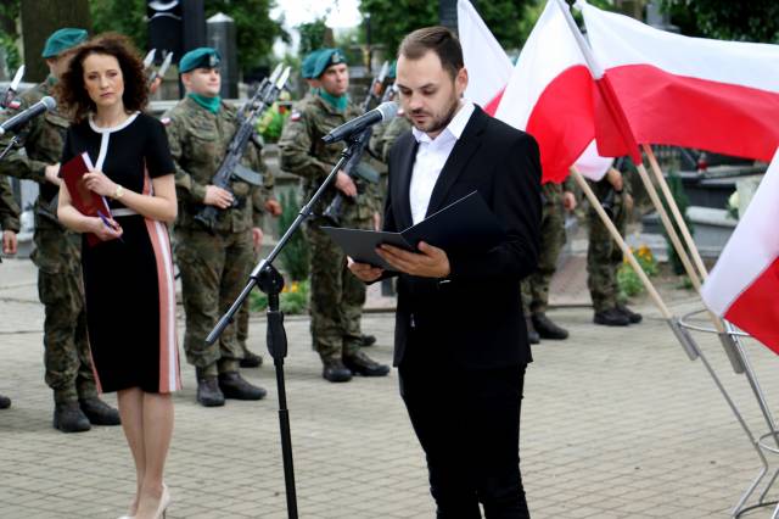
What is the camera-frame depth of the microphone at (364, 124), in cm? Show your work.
Opposite edges: (325, 142), (397, 105)
Actual size across the view: about 29.9 cm
Apparent size = sqrt((397 - 325)^2 + (142 - 105)^2) = 81 px
Focal length: about 2080 px
Distance = focal length * actual size / apparent size = 2080 * 29.9 / 81 = 767.8 cm
